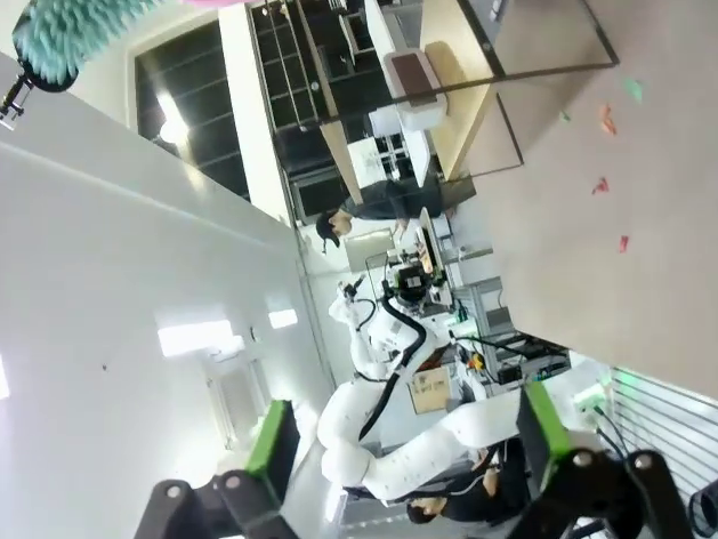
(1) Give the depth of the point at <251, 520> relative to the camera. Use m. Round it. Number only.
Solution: 0.08
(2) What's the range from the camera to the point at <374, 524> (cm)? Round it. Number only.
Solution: 421
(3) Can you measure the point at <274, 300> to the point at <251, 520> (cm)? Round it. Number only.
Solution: 493
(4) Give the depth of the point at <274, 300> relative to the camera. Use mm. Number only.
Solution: 4899
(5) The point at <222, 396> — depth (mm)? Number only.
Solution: 2947
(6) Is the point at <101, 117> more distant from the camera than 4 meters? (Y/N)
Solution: N
